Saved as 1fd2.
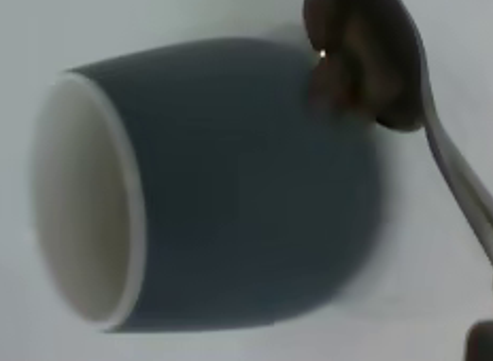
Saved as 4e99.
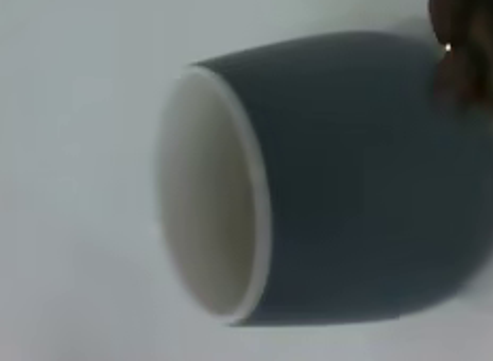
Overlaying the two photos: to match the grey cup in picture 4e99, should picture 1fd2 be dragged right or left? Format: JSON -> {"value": "right"}
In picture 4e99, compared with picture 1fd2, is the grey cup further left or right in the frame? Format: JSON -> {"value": "right"}
